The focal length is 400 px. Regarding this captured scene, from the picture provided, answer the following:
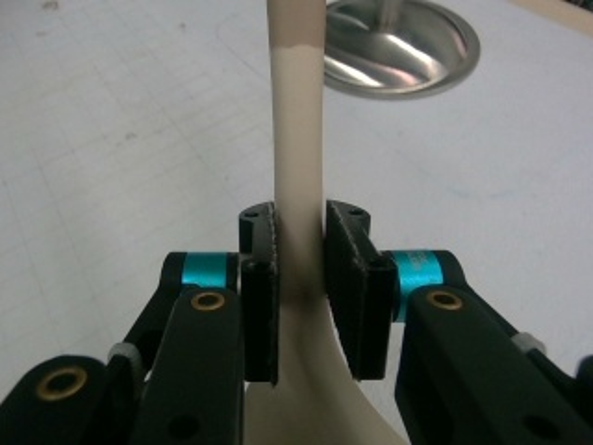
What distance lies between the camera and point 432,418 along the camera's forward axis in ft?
0.209

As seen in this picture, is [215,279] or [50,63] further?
[50,63]

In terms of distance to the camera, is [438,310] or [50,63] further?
[50,63]

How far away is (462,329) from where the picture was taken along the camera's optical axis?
0.063m

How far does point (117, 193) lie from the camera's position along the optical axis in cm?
24.6

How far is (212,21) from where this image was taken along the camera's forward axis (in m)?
0.363

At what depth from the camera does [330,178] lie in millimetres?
253

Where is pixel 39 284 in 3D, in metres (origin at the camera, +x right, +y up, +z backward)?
(-0.143, -0.035, -0.211)

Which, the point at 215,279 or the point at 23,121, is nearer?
the point at 215,279

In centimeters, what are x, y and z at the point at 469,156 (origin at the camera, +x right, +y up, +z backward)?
(10.8, 4.1, -26.3)

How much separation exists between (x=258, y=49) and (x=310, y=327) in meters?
0.294

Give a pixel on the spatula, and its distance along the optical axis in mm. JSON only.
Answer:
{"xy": [297, 139], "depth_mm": 91}

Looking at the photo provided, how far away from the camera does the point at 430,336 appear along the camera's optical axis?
0.062m

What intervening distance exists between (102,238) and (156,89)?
0.138m

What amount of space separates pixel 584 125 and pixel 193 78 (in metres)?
0.275

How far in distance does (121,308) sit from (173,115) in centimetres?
15.0

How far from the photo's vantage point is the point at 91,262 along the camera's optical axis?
0.219 meters

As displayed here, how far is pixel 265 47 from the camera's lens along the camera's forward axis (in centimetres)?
33.7
